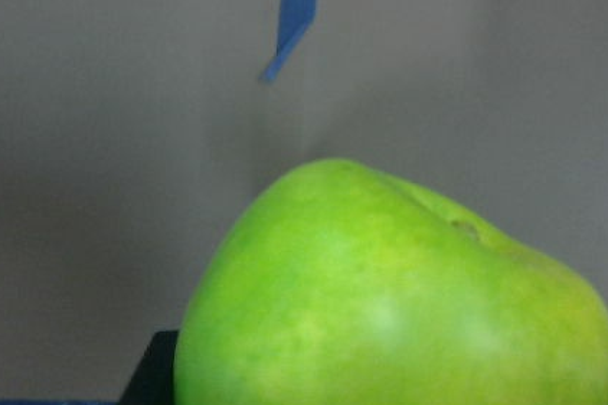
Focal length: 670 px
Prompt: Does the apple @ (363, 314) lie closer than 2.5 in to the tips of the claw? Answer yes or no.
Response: yes

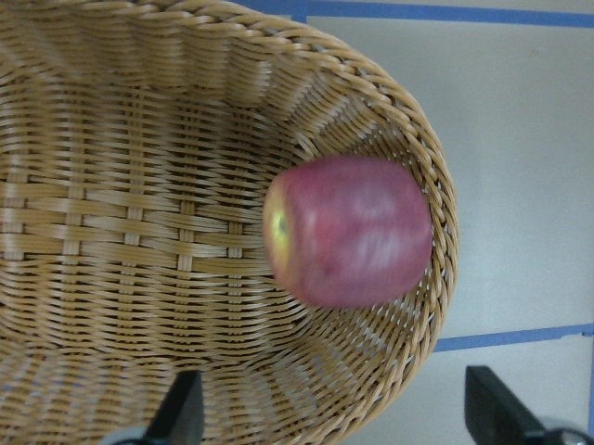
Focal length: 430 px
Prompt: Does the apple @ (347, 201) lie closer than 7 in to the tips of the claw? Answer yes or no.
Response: yes

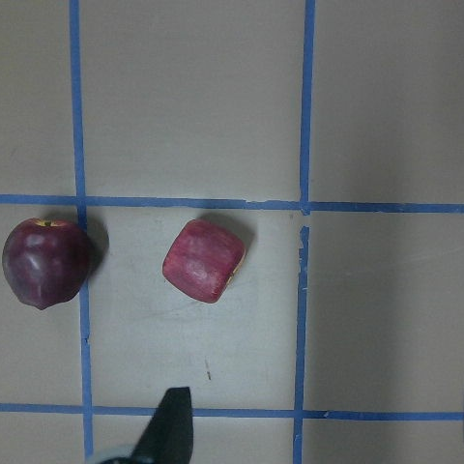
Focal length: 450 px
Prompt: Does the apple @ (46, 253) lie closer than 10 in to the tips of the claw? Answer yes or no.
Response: no

